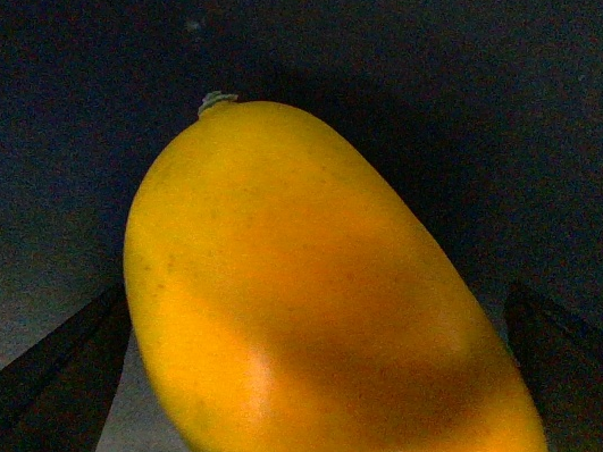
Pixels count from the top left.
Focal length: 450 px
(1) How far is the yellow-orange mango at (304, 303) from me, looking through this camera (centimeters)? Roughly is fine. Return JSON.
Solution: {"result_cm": 7}
